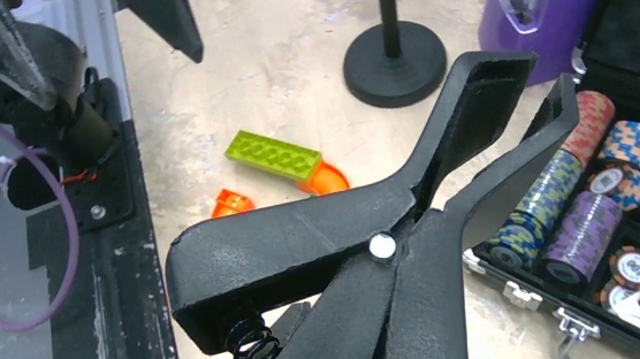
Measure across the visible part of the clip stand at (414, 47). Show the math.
Real size: about 9.6 cm
Edges: (363, 32), (446, 57)
Size in the image = sqrt((446 - 363)^2 + (57 - 32)^2) = 87 px
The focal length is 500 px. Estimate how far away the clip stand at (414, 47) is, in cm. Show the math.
Depth = focal length * real size / size in the image = 500 * 9.6 / 87 = 55.2 cm
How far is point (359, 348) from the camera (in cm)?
7.4
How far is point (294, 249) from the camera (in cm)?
8.2
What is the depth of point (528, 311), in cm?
40.9
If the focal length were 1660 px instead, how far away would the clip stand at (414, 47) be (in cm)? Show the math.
Depth = focal length * real size / size in the image = 1660 * 9.6 / 87 = 183.2 cm
